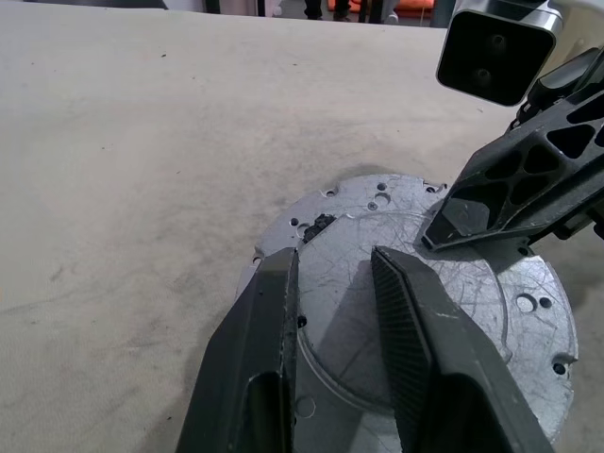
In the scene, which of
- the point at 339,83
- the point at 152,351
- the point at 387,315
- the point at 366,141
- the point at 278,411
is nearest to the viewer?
the point at 278,411

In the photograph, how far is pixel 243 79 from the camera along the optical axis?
10.77 inches

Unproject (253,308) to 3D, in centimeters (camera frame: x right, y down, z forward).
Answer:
(-0.9, 1.5, 7.2)

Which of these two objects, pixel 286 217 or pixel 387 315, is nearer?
pixel 387 315

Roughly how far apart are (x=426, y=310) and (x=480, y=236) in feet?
0.17

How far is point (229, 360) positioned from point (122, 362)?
7.3 centimetres

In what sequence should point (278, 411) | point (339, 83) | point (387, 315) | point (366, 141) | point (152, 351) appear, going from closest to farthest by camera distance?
1. point (278, 411)
2. point (387, 315)
3. point (152, 351)
4. point (366, 141)
5. point (339, 83)

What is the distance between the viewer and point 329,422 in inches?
3.40

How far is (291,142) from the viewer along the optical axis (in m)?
0.21

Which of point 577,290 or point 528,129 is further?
point 577,290

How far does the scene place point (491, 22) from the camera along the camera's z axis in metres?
0.14

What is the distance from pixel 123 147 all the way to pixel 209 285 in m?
0.11

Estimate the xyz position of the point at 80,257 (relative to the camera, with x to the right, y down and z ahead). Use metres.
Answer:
(-0.088, 0.012, 0.148)

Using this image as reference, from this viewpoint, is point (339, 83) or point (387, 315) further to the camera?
point (339, 83)

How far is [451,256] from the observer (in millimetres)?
111

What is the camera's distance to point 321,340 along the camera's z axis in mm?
96

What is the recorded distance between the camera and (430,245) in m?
0.11

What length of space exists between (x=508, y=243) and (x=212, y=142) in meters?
0.16

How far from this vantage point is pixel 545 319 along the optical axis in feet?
0.33

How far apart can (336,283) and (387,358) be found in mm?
26

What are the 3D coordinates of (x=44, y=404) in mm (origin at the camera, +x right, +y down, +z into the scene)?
(-75, 51, 107)

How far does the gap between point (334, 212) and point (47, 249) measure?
0.12 metres

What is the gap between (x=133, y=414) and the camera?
106mm
